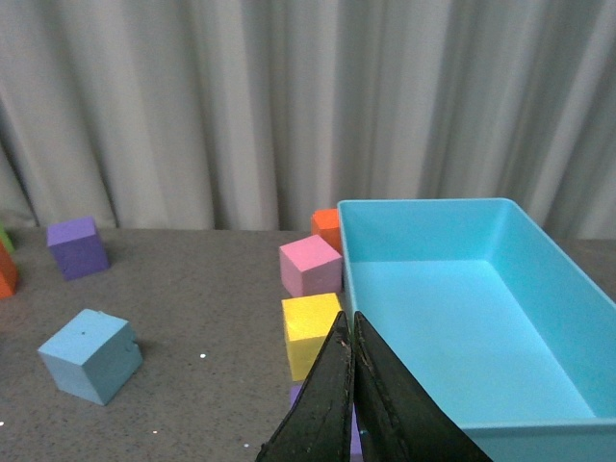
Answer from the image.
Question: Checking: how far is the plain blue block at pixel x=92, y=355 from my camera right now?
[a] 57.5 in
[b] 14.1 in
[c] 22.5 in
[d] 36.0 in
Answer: b

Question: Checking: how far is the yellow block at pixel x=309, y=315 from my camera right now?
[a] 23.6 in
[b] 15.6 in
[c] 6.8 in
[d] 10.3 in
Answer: b

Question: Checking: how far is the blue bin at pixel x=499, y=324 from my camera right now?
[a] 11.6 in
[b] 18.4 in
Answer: b

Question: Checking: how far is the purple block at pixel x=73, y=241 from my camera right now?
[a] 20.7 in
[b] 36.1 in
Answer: a

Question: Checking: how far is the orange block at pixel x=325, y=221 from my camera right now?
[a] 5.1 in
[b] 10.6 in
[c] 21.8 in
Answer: c

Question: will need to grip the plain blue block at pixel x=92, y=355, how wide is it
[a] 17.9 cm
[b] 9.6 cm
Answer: b

